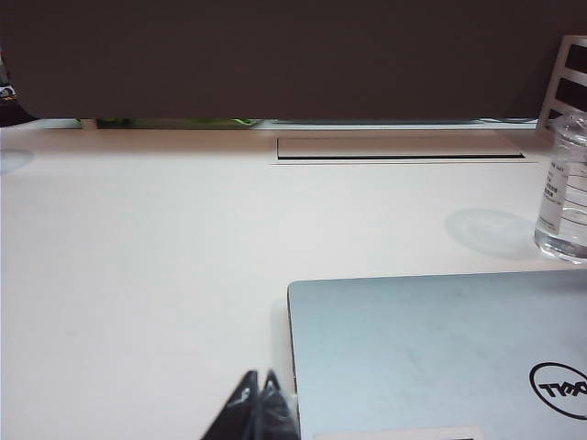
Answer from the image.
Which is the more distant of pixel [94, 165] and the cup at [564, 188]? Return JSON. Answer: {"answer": "pixel [94, 165]"}
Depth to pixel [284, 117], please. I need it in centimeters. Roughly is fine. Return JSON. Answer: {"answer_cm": 71}
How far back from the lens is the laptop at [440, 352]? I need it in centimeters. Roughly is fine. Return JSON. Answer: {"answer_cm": 27}
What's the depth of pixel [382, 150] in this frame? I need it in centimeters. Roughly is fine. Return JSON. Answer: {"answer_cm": 64}
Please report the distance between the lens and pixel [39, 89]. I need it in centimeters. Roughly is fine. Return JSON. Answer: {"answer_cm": 65}
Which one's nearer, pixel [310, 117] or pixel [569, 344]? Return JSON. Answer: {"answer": "pixel [569, 344]"}
